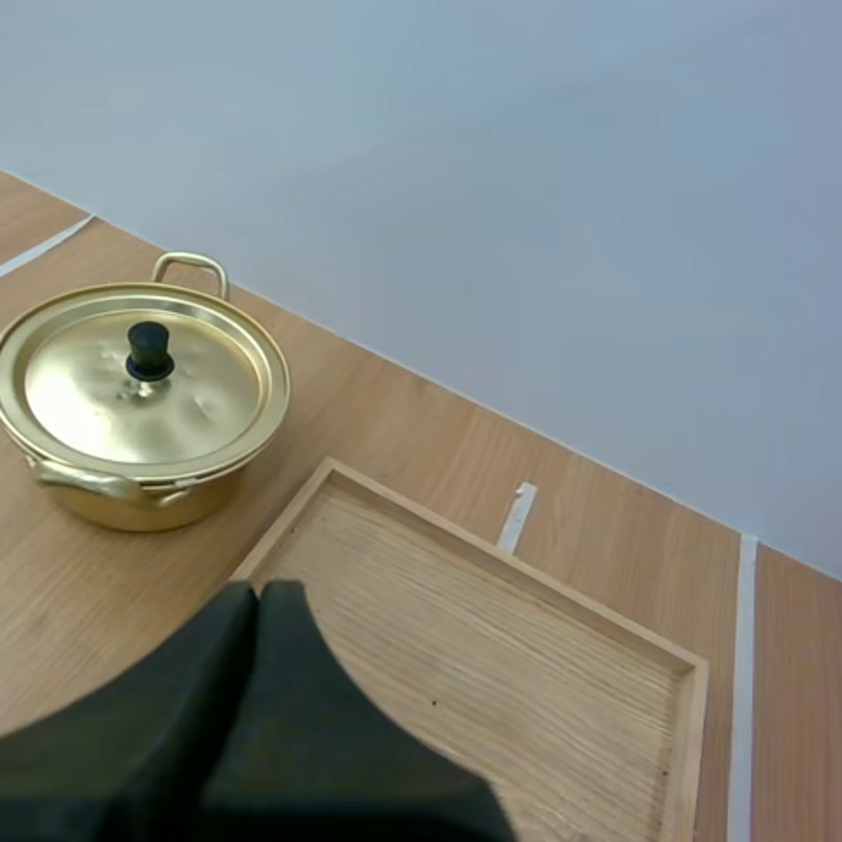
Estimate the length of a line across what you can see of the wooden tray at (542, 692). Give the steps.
Physical size: about 26.0 cm
Edges: (251, 554), (696, 794)
Size in the image = sqrt((696 - 251)^2 + (794 - 554)^2) = 506 px
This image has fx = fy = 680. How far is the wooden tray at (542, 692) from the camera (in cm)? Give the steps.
Depth = focal length * physical size / size in the image = 680 * 26.0 / 506 = 34.9 cm
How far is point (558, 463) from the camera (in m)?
0.525
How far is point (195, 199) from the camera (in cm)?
56.9
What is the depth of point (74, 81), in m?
0.554
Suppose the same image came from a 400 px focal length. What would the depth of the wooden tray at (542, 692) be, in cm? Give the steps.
Depth = focal length * physical size / size in the image = 400 * 26.0 / 506 = 20.6 cm
